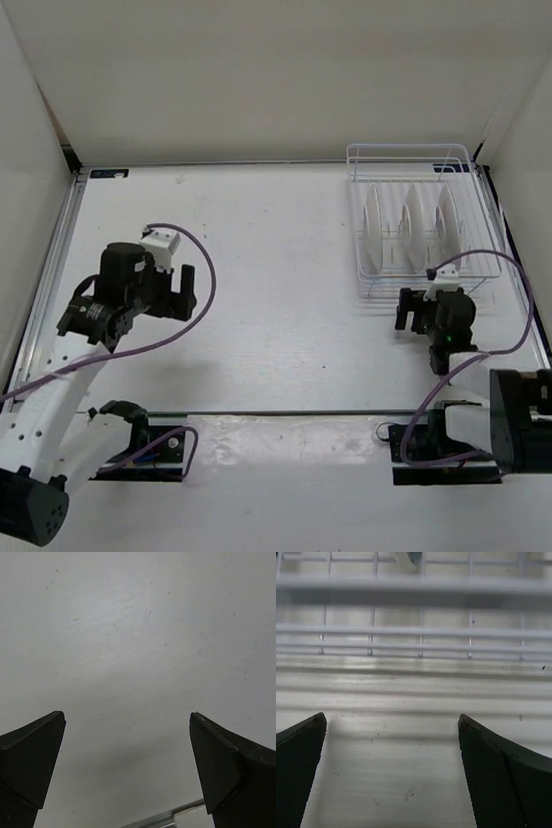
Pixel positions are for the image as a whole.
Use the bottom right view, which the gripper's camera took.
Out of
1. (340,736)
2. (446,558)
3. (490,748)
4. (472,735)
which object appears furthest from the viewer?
(446,558)

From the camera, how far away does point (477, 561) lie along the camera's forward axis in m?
0.179

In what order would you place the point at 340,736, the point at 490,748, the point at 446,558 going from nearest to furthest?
1. the point at 490,748
2. the point at 340,736
3. the point at 446,558

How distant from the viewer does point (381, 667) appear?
0.162m

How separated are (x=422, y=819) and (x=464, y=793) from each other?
31mm

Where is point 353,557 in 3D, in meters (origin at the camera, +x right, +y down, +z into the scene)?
(-0.045, -0.099, 0.176)

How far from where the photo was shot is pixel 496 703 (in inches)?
6.38

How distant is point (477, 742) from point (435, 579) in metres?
0.122

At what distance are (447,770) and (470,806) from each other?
26mm

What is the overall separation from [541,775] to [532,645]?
0.424 ft

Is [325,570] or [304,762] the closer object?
[304,762]

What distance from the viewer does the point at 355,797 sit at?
14.8 centimetres

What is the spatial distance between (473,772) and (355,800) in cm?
7.8

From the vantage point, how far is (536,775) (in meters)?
0.065

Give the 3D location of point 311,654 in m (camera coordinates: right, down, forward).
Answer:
(-0.071, -0.025, 0.162)

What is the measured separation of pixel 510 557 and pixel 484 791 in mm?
167

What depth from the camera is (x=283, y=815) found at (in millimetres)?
93

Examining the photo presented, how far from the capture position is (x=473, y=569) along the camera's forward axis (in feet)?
0.586

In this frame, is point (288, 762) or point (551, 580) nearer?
point (288, 762)

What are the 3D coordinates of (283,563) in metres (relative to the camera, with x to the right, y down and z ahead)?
(-0.097, -0.094, 0.172)

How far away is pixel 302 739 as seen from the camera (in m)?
0.112

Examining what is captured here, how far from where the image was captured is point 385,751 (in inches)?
6.05

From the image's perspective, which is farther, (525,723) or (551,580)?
(551,580)
